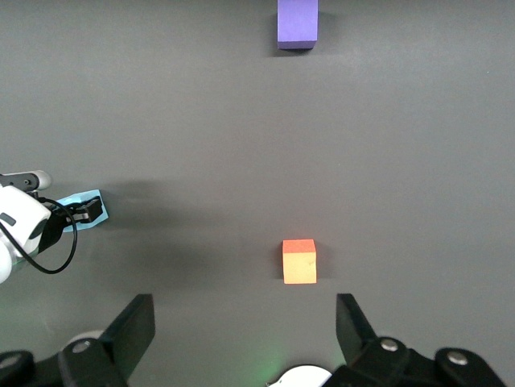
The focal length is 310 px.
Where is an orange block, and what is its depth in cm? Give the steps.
Pixel: (299, 261)
Opposite edges: (299, 239), (299, 284)
Span in pixels = 284 - 239 = 45 px
Physical span: about 8.4 cm
Distance = focal length * physical span / span in pixels = 310 * 8.4 / 45 = 57.9 cm
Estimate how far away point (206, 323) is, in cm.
68.5
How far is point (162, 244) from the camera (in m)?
0.646
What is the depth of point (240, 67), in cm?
55.0
